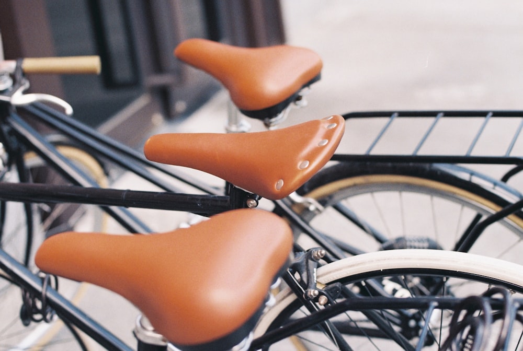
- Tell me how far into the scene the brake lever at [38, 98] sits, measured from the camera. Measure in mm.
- The estimated depth of the brake lever at [38, 98] from the camera is 1345 mm.
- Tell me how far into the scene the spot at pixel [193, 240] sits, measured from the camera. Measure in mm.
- The estimated depth of the spot at pixel [193, 240] from the camera is 996 mm.
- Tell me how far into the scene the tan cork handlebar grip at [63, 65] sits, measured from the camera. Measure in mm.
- The estimated depth of the tan cork handlebar grip at [63, 65] from the camera is 1318 mm.
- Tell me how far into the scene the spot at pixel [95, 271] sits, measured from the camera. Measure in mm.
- The estimated depth of the spot at pixel [95, 271] from the camera is 1015 mm.
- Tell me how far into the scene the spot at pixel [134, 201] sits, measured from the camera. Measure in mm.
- The estimated depth of the spot at pixel [134, 201] from the camera is 1184 mm.
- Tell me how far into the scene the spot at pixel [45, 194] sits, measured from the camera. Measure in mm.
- The estimated depth of the spot at pixel [45, 194] from the camera is 1230 mm.
